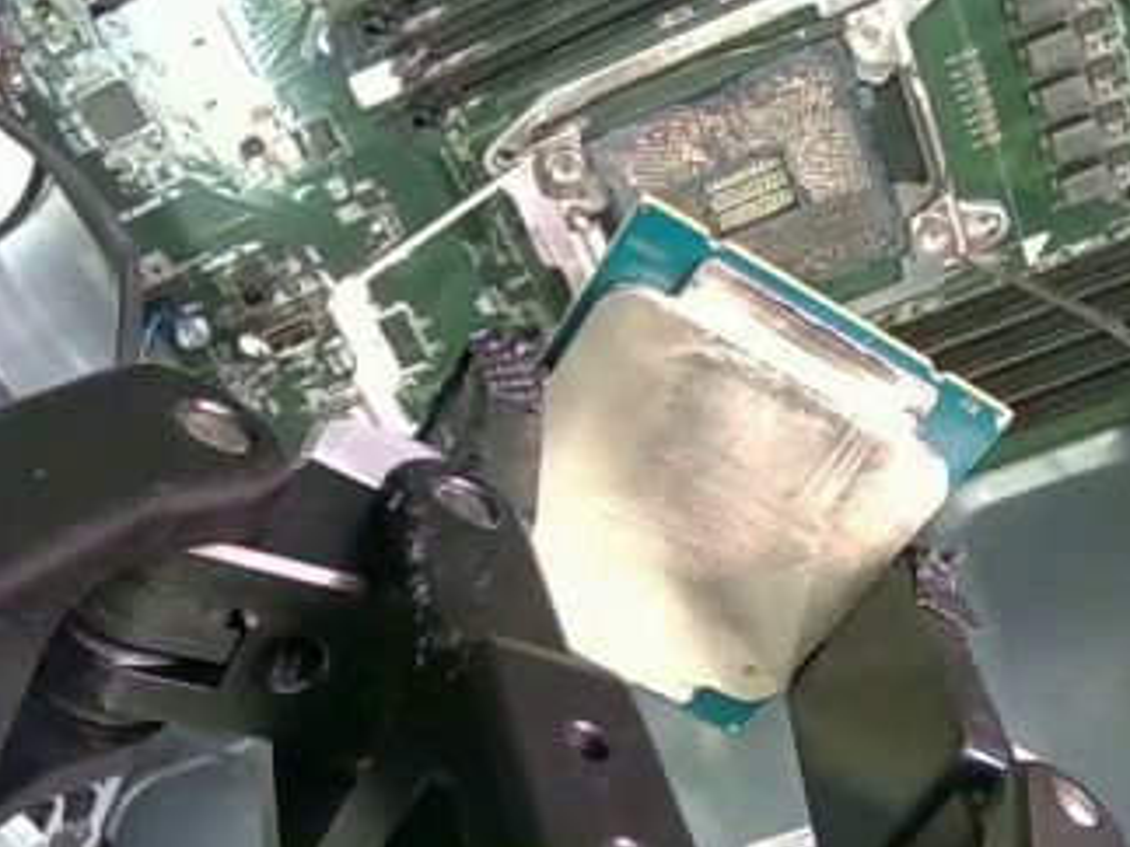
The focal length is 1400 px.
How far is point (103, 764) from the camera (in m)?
0.098
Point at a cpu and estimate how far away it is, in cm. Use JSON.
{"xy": [764, 470], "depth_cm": 14.3}
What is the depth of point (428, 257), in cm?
32.2
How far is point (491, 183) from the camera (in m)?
0.310
